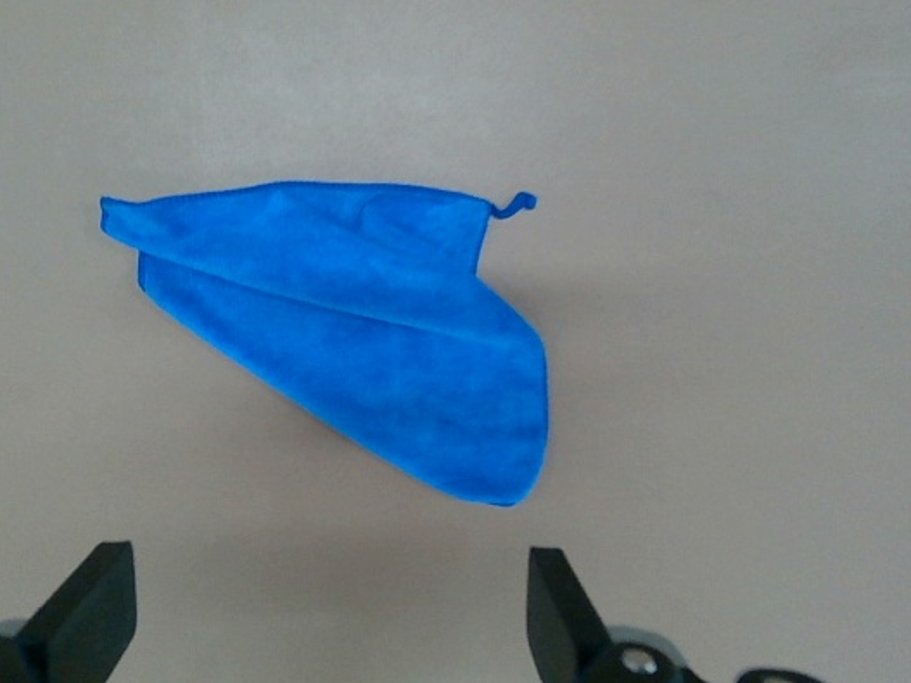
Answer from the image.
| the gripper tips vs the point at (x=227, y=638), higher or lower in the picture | higher |
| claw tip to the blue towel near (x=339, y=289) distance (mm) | 328 |
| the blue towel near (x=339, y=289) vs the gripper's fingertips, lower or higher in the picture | higher |
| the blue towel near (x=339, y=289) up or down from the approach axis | up |
